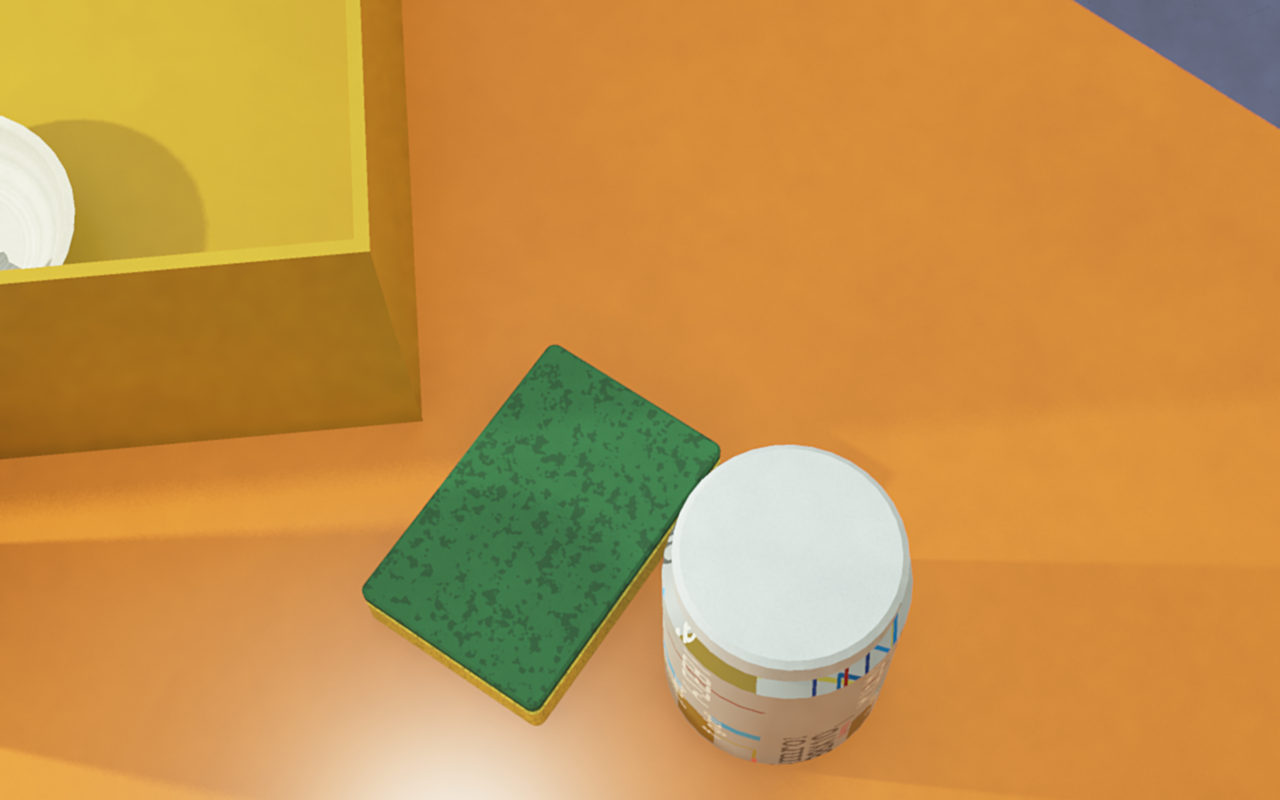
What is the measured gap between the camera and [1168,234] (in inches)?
26.27

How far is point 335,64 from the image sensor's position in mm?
698

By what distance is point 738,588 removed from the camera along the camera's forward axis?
1.676 ft

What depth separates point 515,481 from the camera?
1.998 feet

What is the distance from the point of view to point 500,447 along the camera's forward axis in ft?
2.014

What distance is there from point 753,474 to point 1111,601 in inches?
6.15

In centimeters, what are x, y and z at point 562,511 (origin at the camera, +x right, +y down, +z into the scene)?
(-2.4, 3.5, 60.5)

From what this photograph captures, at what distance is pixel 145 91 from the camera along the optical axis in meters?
0.694

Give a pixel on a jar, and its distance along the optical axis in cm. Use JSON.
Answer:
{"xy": [783, 602], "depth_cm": 50.9}

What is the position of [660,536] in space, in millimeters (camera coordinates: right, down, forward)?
(6, 42, 602)

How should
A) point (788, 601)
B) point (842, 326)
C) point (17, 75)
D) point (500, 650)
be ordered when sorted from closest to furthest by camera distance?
point (788, 601), point (500, 650), point (842, 326), point (17, 75)

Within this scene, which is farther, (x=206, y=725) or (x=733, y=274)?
(x=733, y=274)

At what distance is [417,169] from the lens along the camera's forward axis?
0.683 m

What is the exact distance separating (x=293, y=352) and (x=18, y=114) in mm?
179

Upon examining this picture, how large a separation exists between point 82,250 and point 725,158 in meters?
0.225

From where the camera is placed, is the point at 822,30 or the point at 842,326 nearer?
the point at 842,326

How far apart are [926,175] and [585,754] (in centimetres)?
23.5

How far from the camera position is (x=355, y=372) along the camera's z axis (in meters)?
0.605
